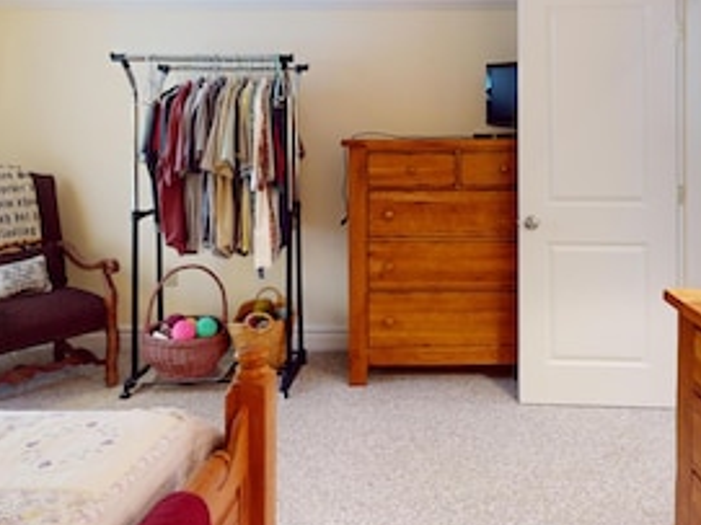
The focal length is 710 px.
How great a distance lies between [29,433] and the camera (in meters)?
1.39

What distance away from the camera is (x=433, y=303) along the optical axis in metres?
3.41

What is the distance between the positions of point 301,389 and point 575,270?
4.61ft

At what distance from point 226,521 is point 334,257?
2612 millimetres

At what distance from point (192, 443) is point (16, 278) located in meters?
2.39

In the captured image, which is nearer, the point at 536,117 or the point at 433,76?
the point at 536,117

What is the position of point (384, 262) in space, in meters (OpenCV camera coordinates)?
(0.18, -0.01, 3.41)

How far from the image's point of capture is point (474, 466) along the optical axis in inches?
102

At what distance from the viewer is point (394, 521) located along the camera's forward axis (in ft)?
7.46

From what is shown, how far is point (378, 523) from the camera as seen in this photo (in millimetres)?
2262

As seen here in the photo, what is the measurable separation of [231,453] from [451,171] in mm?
2091

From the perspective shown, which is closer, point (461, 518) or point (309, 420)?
point (461, 518)

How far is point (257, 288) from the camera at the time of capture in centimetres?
406

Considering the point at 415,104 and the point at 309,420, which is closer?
the point at 309,420

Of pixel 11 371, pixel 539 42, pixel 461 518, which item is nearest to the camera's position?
pixel 461 518

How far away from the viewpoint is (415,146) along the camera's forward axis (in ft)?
10.8

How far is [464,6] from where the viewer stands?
12.0ft

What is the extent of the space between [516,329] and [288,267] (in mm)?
1215

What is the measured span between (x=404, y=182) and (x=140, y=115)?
1558 mm

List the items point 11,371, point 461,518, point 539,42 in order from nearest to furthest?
point 461,518
point 539,42
point 11,371

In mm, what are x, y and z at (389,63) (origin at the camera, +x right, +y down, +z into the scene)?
(229, -1091, 3793)

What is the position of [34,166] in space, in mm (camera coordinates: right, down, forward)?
(-1693, -543, 4101)

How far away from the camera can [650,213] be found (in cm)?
291
